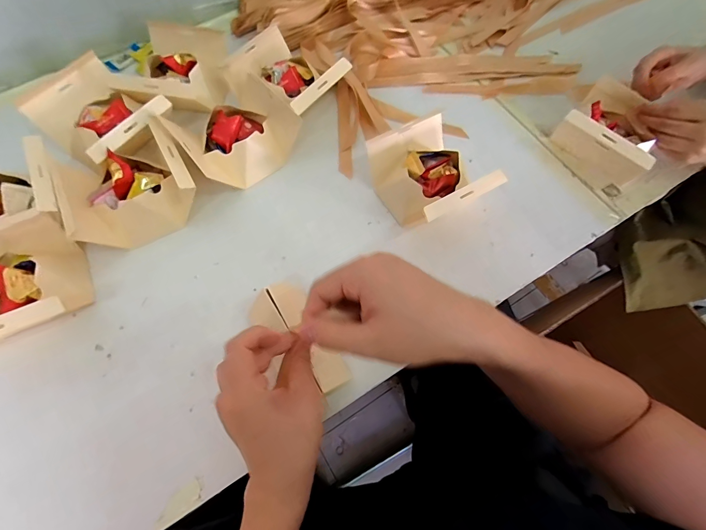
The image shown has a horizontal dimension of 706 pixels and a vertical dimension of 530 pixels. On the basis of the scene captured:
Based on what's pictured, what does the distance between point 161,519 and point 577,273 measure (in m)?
1.35

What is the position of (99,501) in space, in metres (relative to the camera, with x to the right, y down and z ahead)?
(-0.258, 0.240, 0.358)

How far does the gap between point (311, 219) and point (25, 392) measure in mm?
378

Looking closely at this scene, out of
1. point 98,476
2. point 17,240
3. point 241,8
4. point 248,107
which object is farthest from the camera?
point 241,8

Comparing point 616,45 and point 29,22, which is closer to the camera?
point 29,22

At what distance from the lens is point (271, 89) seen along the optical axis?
0.52 meters

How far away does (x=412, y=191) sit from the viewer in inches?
18.47

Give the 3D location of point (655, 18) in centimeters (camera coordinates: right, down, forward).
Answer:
(50.5, -41.2, 58.9)

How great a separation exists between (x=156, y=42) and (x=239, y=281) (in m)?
0.43

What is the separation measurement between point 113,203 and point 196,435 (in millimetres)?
302

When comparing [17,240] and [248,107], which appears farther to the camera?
[248,107]

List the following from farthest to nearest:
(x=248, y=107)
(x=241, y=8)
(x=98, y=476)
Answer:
1. (x=241, y=8)
2. (x=248, y=107)
3. (x=98, y=476)

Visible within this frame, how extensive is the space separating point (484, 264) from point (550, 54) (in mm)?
441

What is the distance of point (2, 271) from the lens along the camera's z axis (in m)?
0.39

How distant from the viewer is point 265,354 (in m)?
0.31

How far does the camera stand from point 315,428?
1.016 feet

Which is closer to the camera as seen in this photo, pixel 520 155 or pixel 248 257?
pixel 248 257

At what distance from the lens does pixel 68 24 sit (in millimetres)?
563

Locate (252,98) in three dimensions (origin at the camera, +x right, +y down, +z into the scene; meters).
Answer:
(-0.149, -0.248, 0.525)

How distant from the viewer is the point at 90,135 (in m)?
0.48

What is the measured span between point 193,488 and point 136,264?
0.28m

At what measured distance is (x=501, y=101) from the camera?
0.58 m

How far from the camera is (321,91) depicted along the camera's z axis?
50.7cm
